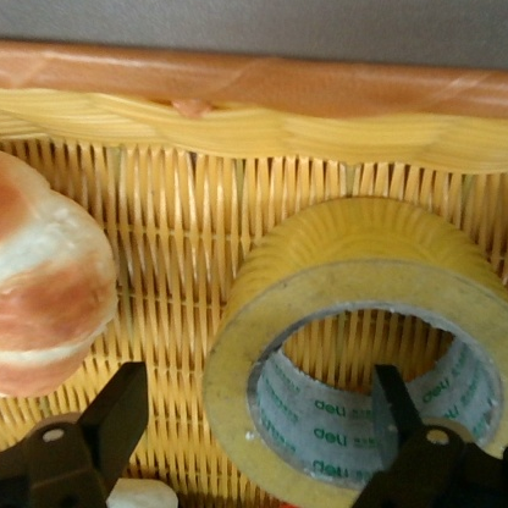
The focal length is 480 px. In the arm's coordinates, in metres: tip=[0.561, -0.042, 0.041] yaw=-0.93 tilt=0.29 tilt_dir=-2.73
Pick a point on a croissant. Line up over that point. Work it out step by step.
Croissant: at (22, 258)
Spot straight below the gripper: (258, 399)
Error right in the picture ≈ -0.072 m
Error up in the picture ≈ 0.055 m
Picture right, in the arm's axes = (cos(yaw), sin(yaw)) = (cos(-0.93), sin(-0.93)) = (0.598, -0.802)
Picture up, in the arm's axes = (-sin(yaw), cos(yaw)) = (0.802, 0.598)
Move = error right * picture right + error up * picture up = -0.072 * (0.598, -0.802) + 0.055 * (0.802, 0.598) = (0.001, 0.091) m
New position = tip + move = (0.561, -0.042) + (0.001, 0.091) = (0.562, 0.049) m
Length of the move = sqrt(0.001^2 + 0.091^2) = 0.091 m
Lined up before the move (within 0.02 m)? 0.091 >= 0.02, so no
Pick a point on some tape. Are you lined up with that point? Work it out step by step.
Tape: at (297, 434)
Spot straight below the gripper: (258, 399)
Error right in the picture ≈ 0.013 m
Error up in the picture ≈ -0.025 m
Picture right, in the arm's axes = (cos(yaw), sin(yaw)) = (cos(-0.93), sin(-0.93)) = (0.598, -0.802)
Picture up, in the arm's axes = (-sin(yaw), cos(yaw)) = (0.802, 0.598)
Move = error right * picture right + error up * picture up = 0.013 * (0.598, -0.802) + (-0.025) * (0.802, 0.598) = (-0.012, -0.025) m
New position = tip + move = (0.561, -0.042) + (-0.012, -0.025) = (0.549, -0.067) m
Length of the move = sqrt((-0.012)^2 + (-0.025)^2) = 0.028 m
Lined up (within 0.02 m)? 0.028 >= 0.02, so no
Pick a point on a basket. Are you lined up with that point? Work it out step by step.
Basket: at (188, 153)
Spot straight below the gripper: (258, 399)
Error right in the picture ≈ -0.027 m
Error up in the picture ≈ 0.078 m
Picture right, in the arm's axes = (cos(yaw), sin(yaw)) = (cos(-0.93), sin(-0.93)) = (0.598, -0.802)
Picture up, in the arm's axes = (-sin(yaw), cos(yaw)) = (0.802, 0.598)
Move = error right * picture right + error up * picture up = -0.027 * (0.598, -0.802) + 0.078 * (0.802, 0.598) = (0.046, 0.068) m
New position = tip + move = (0.561, -0.042) + (0.046, 0.068) = (0.607, 0.026) m
Length of the move = sqrt(0.046^2 + 0.068^2) = 0.082 m
Lined up (within 0.02 m)? 0.082 >= 0.02, so no
